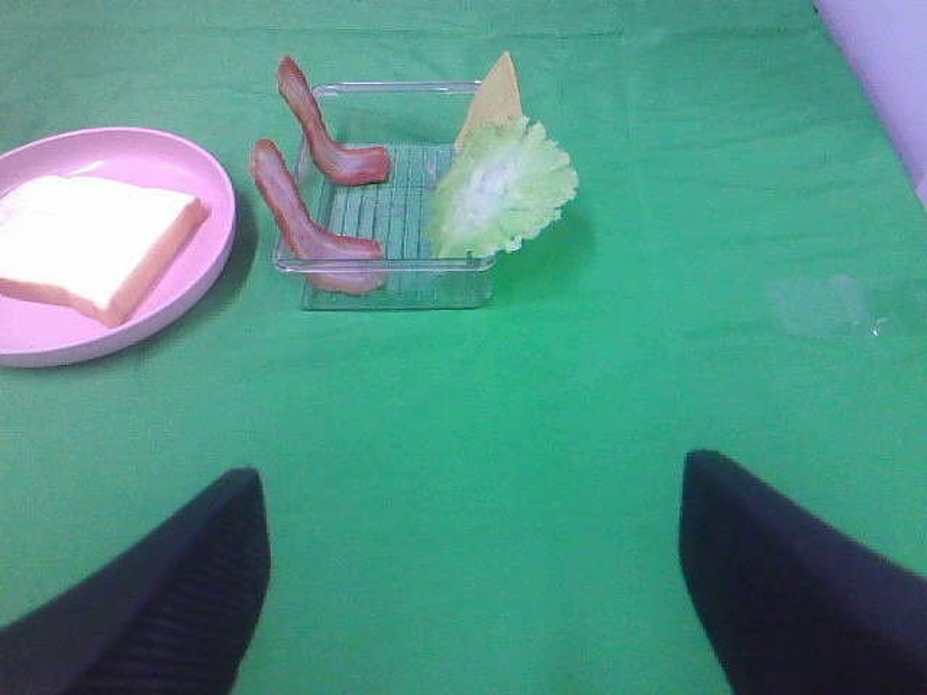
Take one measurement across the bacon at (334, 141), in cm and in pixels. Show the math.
Actual span ≈ 9.4 cm
Edges: (278, 87), (375, 181)
Span in pixels = √((375 − 278)² + (181 − 87)²) = 135 px
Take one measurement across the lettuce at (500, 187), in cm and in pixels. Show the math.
Actual span ≈ 10.2 cm
Edges: (432, 249), (553, 141)
Span in pixels = √((553 − 432)² + (249 − 141)²) = 162 px
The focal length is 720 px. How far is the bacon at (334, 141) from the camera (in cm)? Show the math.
Distance from the camera = focal length × actual span ÷ span in pixels = 720 × 9.4 ÷ 135 = 50.1 cm
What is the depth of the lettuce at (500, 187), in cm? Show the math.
Distance from the camera = focal length × actual span ÷ span in pixels = 720 × 10.2 ÷ 162 = 45.3 cm
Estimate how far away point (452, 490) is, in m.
0.378
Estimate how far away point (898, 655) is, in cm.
6.5
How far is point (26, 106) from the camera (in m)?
0.609
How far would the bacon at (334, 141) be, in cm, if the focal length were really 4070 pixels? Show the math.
Distance from the camera = focal length × actual span ÷ span in pixels = 4070 × 9.4 ÷ 135 = 283.4 cm
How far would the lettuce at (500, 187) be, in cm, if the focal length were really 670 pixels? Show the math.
Distance from the camera = focal length × actual span ÷ span in pixels = 670 × 10.2 ÷ 162 = 42.2 cm
